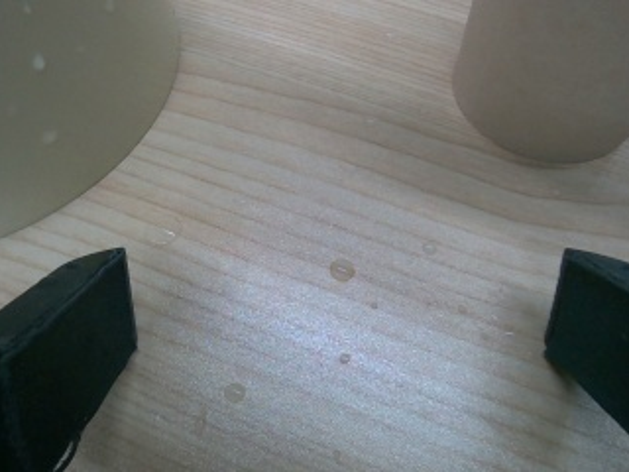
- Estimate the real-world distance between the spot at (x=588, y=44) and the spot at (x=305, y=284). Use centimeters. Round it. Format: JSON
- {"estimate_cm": 8}
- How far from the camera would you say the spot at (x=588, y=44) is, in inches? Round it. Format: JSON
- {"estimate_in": 3}
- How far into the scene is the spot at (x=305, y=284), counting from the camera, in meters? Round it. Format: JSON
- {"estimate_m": 0.10}
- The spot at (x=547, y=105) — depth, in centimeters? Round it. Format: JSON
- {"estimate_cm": 10}
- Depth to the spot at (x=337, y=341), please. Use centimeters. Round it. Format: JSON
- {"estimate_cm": 10}
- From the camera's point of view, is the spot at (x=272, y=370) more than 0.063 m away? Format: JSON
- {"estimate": true}
